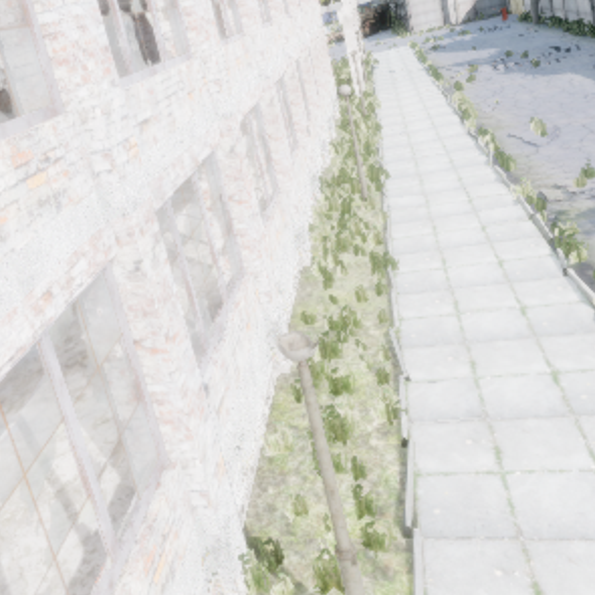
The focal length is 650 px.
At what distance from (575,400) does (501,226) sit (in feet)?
21.4

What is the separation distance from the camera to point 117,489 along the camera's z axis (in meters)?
7.37

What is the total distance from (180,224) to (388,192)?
643 cm

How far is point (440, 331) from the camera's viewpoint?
11722 mm

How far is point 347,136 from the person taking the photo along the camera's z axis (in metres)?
26.2

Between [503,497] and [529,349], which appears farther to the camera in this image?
[529,349]

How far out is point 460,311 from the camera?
12.2 metres

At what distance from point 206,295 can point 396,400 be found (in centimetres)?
389

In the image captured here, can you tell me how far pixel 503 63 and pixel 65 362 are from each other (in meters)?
32.2

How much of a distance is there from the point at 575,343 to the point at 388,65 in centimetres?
3926

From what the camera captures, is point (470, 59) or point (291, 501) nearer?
point (291, 501)

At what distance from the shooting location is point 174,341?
6.18 meters

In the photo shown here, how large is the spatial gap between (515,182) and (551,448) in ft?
34.6

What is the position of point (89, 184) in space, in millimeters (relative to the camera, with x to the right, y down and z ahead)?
(-1748, -948, 5151)

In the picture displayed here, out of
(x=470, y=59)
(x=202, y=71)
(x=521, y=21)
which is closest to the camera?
(x=202, y=71)

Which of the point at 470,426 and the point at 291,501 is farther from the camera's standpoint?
the point at 470,426

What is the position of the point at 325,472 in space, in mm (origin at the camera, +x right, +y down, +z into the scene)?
(173, 1379, 5680)

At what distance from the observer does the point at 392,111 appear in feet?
98.6

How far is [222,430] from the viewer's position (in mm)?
7996

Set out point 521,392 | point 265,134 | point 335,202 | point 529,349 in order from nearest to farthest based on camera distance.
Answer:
point 521,392 → point 529,349 → point 265,134 → point 335,202

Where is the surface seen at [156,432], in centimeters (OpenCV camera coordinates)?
(-138, 127, 632)

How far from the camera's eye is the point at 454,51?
147 ft

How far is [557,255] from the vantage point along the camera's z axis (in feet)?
44.6
